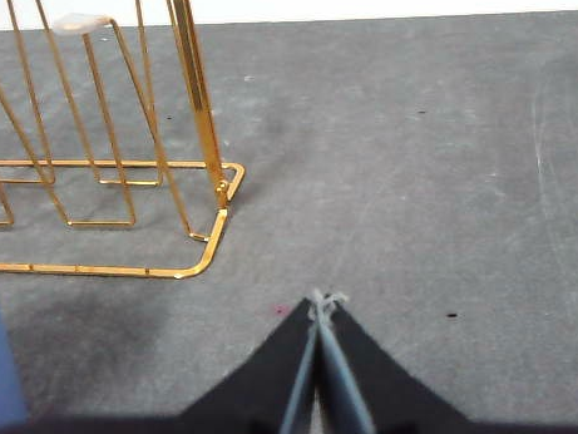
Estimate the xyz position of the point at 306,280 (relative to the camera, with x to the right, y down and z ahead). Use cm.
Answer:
(1.0, 3.5, 31.4)

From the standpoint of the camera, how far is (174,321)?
299 millimetres

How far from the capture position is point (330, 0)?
706mm

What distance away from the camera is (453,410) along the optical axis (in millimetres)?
83

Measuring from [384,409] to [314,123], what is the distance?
16.03 inches

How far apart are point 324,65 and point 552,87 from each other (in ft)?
0.727

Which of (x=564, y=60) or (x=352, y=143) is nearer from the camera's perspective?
(x=352, y=143)

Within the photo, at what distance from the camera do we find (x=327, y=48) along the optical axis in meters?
0.622

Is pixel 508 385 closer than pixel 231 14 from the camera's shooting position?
Yes

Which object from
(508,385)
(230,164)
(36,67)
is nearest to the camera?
(508,385)

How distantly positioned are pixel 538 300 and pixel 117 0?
0.656m

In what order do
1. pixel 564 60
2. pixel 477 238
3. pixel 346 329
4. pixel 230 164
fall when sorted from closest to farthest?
1. pixel 346 329
2. pixel 477 238
3. pixel 230 164
4. pixel 564 60

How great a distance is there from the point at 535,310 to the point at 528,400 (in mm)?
56

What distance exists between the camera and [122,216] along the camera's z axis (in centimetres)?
38.3

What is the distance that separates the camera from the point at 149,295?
0.317m

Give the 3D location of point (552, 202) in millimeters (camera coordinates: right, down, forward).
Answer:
(168, -9, 351)

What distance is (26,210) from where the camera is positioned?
1.313ft

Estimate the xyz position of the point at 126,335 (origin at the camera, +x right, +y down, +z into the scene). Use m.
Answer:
(-0.082, 0.060, 0.294)

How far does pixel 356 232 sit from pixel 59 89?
388mm

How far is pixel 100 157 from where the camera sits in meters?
0.459

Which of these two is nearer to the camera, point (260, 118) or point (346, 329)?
point (346, 329)

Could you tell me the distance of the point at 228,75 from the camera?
577mm

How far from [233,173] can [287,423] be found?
343 millimetres
